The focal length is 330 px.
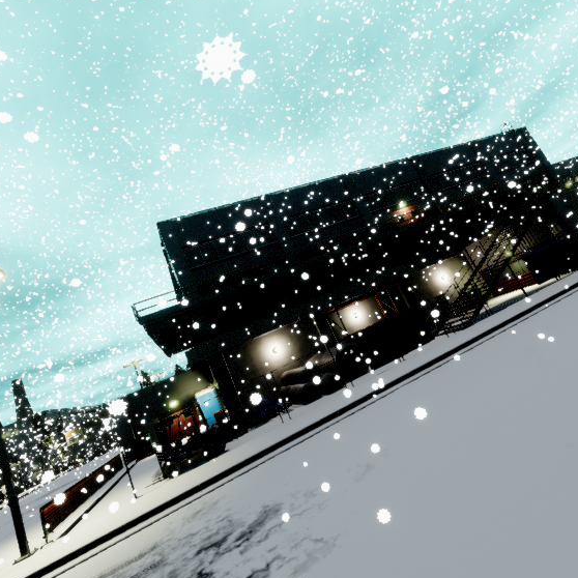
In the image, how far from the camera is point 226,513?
761cm

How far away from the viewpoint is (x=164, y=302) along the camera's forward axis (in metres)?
5.70

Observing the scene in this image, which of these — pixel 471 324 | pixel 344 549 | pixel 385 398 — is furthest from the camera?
pixel 471 324

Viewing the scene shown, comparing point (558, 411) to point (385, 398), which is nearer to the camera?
point (558, 411)

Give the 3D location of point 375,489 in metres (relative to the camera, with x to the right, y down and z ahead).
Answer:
(1.46, 3.40, 5.70)

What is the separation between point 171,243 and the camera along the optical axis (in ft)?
77.6

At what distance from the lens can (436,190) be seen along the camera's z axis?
31411 mm

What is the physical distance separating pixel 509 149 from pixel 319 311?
29847mm

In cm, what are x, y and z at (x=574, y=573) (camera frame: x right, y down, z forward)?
(239, 239, 286)

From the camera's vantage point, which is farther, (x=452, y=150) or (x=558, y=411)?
(x=452, y=150)

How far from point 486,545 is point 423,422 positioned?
14.6 ft

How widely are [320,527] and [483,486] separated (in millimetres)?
2497

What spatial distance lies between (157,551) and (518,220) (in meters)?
27.3

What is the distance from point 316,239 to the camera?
26.9 m

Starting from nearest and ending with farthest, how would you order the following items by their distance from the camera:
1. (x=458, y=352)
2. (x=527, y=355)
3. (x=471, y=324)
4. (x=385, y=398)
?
(x=527, y=355), (x=385, y=398), (x=458, y=352), (x=471, y=324)

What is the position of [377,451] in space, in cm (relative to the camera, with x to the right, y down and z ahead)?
(172, 317, 655)

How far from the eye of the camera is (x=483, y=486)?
4534 mm

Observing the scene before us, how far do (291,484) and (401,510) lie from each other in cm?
344

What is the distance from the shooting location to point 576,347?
27.2ft

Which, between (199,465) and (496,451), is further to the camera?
(199,465)

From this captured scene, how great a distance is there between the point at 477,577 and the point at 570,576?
760 millimetres

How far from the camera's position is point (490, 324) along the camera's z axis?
15.4m

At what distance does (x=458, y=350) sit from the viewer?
538 inches
